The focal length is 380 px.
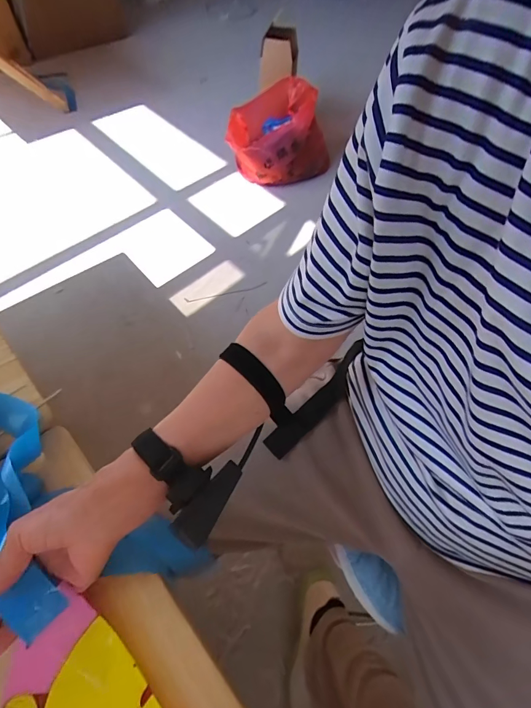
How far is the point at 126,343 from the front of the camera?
1.141m

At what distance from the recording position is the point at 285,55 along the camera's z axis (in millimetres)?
1387

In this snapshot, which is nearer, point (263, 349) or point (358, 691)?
point (263, 349)

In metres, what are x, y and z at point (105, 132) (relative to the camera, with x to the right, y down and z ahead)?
(-0.748, -1.035, 1.758)

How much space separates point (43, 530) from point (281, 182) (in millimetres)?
1491

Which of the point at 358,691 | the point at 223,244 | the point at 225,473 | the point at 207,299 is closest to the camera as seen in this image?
the point at 225,473

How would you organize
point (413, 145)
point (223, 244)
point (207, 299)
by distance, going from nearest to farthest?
point (413, 145), point (207, 299), point (223, 244)

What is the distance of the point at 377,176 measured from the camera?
0.203 meters

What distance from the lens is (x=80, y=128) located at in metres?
1.713

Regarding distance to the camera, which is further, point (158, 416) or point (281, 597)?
point (158, 416)

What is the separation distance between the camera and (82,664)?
0.330 m

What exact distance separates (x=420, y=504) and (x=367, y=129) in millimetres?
312

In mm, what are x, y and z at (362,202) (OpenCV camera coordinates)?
(58, -90, 224)

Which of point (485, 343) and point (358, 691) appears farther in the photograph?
point (358, 691)

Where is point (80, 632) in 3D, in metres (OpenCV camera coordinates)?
(-0.165, 0.248, 0.336)

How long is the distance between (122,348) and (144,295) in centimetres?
20.4

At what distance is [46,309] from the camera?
3.850 ft

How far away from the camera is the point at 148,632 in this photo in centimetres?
34.9

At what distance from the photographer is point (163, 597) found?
1.209 ft

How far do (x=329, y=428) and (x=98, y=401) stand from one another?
79.6cm

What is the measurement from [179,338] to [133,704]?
3.002ft

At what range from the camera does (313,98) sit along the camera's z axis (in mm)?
1346

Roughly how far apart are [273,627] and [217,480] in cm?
65.7
